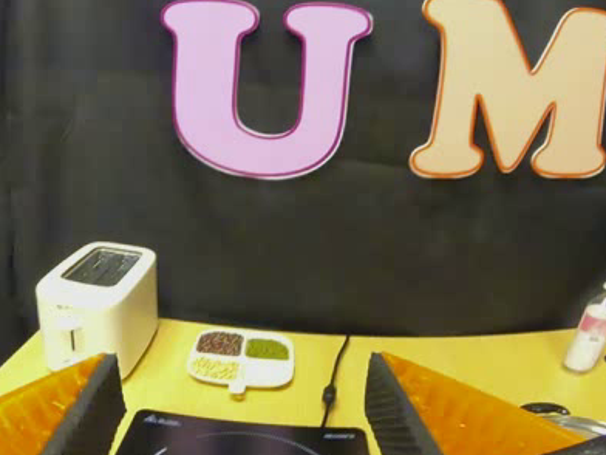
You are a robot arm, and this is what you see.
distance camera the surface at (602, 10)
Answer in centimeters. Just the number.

60.2

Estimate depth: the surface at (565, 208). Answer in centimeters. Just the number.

73.6

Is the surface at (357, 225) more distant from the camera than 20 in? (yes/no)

Yes

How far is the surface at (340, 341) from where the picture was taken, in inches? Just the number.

31.6

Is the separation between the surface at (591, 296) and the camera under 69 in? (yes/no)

Yes

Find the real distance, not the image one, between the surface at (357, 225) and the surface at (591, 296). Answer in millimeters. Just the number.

480

